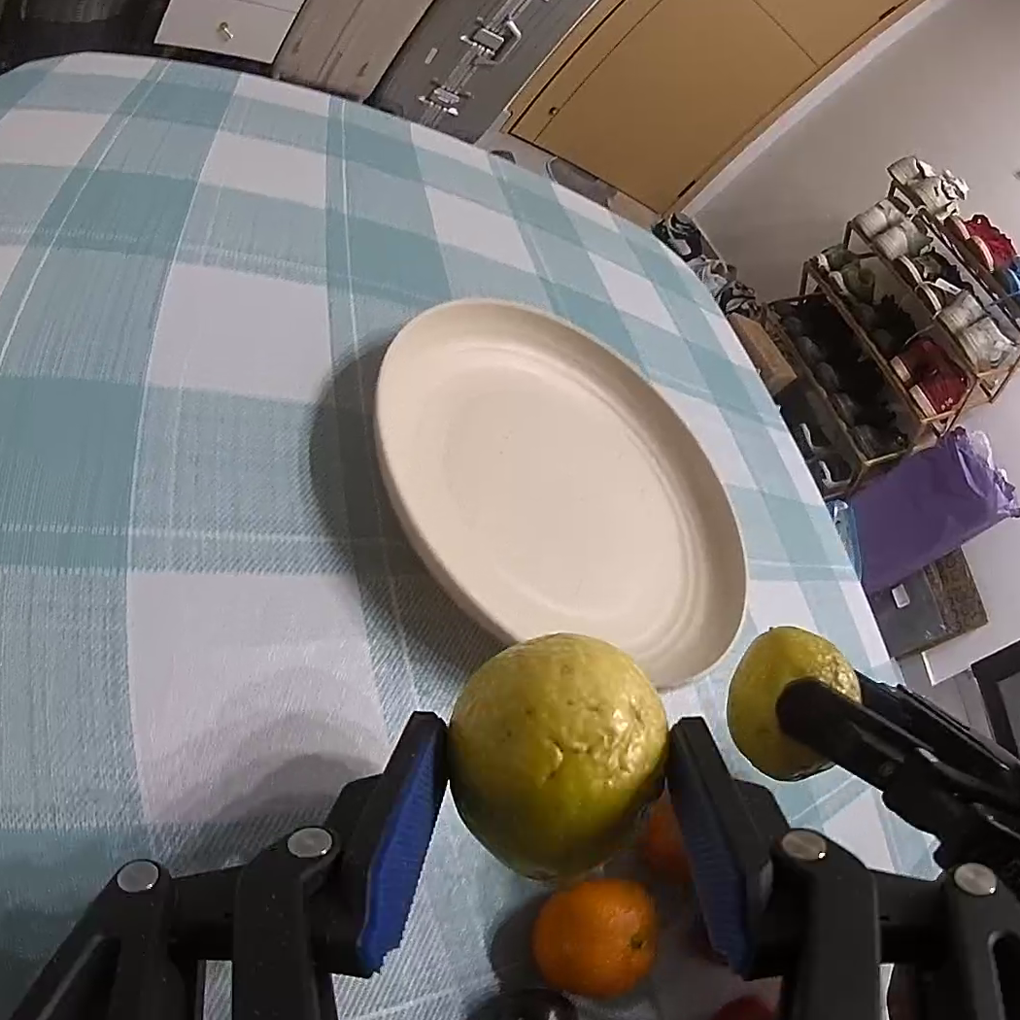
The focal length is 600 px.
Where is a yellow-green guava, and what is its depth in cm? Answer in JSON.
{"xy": [558, 758], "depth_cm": 10.4}
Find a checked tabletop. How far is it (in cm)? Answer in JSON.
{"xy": [86, 452], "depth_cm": 14.3}
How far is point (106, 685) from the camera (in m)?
0.124
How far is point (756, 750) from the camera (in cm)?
18.8
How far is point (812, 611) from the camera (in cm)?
38.2
